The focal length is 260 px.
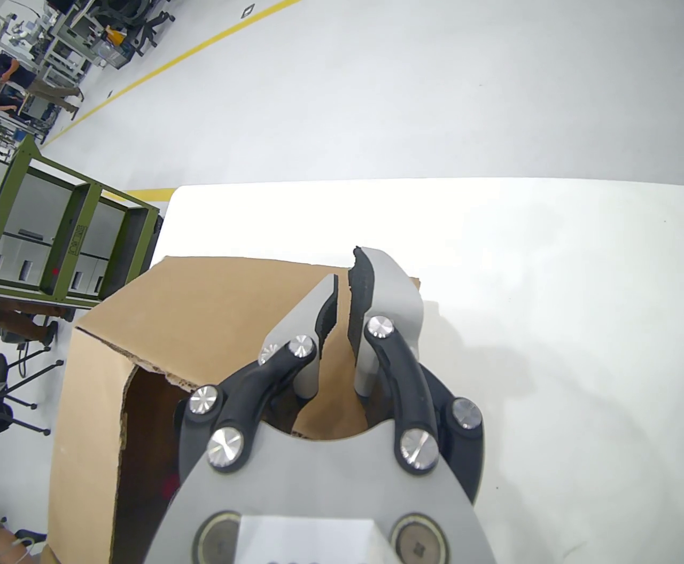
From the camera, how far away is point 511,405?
0.195 m

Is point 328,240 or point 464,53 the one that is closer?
point 328,240

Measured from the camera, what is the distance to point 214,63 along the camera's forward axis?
1893 mm

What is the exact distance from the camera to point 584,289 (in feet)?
0.600

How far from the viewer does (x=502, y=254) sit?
21.6 cm

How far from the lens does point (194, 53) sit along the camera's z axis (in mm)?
2134

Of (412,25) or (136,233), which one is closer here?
(412,25)

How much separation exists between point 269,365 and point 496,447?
0.226 m

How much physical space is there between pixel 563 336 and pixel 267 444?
23.4 centimetres

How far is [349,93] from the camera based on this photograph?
114.8 cm

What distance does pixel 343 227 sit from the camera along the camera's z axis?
301 mm

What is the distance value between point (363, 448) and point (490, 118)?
1.090 metres

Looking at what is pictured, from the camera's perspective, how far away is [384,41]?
1111 millimetres

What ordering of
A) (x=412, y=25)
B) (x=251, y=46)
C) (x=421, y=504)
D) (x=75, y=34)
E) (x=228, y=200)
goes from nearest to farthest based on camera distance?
(x=421, y=504)
(x=228, y=200)
(x=412, y=25)
(x=251, y=46)
(x=75, y=34)

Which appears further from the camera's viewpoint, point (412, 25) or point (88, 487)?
point (412, 25)

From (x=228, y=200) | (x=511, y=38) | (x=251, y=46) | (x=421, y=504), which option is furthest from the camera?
(x=251, y=46)

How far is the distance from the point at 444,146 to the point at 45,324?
11.484 ft

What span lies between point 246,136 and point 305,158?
1.697 ft

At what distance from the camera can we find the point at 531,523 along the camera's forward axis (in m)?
0.172

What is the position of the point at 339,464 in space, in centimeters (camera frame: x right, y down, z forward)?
(0.3, 4.7, 6.1)

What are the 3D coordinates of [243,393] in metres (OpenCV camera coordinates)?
(-0.023, 0.033, 0.069)

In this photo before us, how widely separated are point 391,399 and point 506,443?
202 millimetres

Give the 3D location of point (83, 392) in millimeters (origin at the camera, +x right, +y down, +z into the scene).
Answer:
(-216, 105, 215)
